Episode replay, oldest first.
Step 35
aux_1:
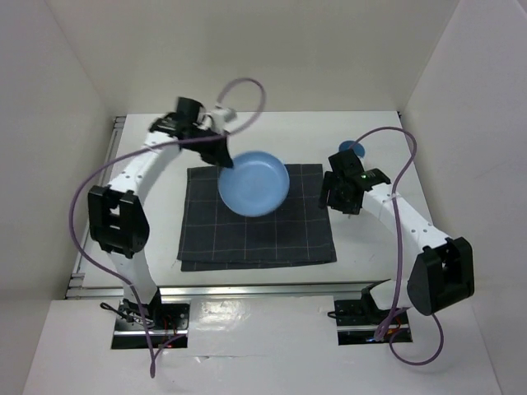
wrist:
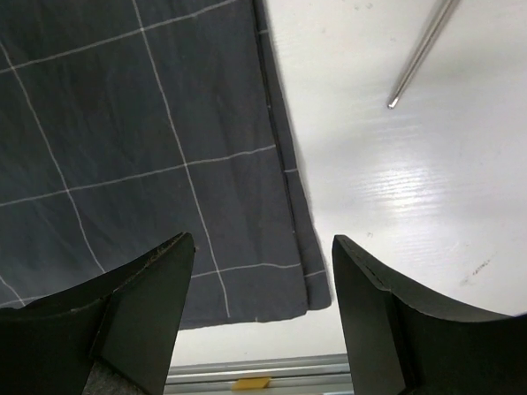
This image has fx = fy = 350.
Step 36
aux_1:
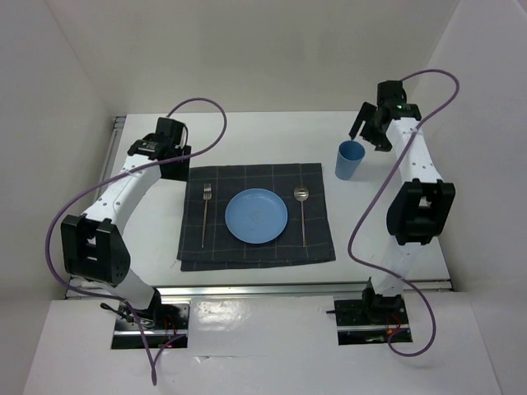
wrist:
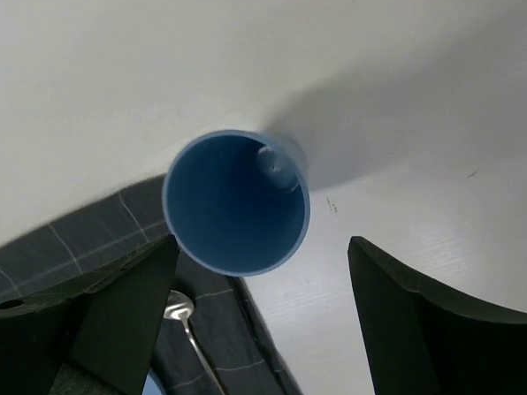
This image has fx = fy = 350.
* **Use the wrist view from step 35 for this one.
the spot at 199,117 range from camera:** 232 millimetres
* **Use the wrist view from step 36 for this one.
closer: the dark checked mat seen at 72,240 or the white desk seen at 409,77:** The white desk
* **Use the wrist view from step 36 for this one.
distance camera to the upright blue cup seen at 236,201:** 286 millimetres
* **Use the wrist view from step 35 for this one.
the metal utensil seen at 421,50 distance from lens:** 203 millimetres
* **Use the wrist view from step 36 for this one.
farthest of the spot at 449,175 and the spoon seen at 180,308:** The spoon seen at 180,308
